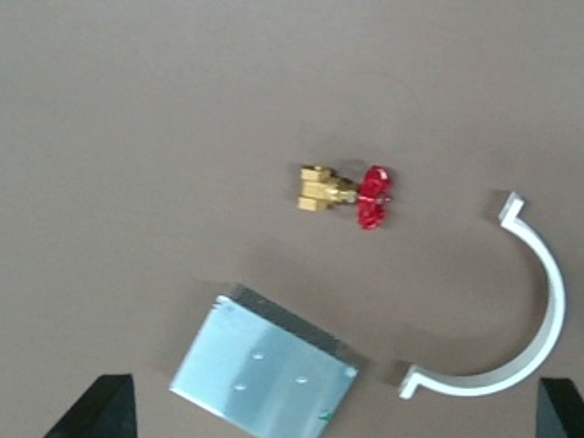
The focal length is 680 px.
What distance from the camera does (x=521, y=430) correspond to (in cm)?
60.4

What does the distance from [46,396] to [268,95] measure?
34.8 cm

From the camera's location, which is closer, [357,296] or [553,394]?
[553,394]

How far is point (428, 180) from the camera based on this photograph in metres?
0.563

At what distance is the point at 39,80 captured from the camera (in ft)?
1.959

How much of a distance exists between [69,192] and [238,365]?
209 millimetres

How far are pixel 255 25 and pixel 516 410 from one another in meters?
0.403

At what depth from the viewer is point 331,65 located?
1.814ft

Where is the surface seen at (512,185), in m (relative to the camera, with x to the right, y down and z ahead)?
(0.184, -0.027, 0.552)

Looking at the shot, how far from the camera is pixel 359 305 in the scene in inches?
23.64

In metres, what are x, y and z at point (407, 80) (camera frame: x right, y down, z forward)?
(0.094, -0.114, 0.545)

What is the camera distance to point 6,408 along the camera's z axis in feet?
2.233

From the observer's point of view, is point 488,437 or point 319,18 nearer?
point 319,18

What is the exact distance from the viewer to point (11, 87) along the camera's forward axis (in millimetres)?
603

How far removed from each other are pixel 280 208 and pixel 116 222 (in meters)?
0.144

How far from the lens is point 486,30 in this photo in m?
0.525

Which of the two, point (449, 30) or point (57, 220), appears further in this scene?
point (57, 220)

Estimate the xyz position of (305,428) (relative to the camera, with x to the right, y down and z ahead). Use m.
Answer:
(0.013, 0.176, 0.595)

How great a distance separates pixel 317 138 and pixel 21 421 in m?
0.385

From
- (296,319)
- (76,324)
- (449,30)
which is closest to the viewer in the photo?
(449,30)

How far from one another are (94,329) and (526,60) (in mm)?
445

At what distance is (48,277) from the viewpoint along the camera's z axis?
25.24 inches

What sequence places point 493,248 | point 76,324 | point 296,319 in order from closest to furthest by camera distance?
1. point 493,248
2. point 296,319
3. point 76,324
